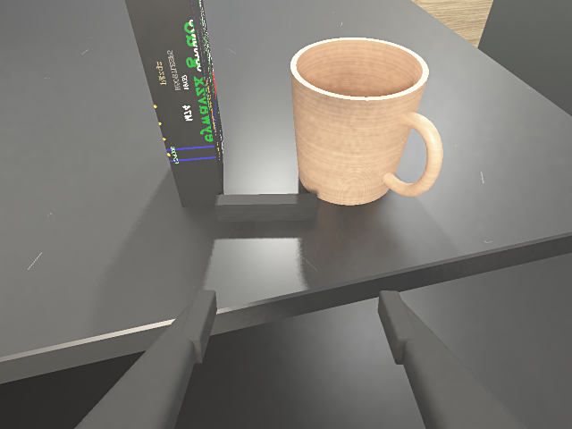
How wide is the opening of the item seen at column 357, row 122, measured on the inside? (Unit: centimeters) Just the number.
9.1

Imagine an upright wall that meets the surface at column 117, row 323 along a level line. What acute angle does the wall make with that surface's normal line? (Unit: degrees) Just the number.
0

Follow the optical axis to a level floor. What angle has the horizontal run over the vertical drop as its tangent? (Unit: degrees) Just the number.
44

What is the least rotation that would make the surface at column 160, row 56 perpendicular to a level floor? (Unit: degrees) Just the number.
0

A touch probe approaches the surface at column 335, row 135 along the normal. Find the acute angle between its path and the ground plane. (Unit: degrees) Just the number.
4

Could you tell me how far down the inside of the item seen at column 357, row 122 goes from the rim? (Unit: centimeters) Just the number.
9.8

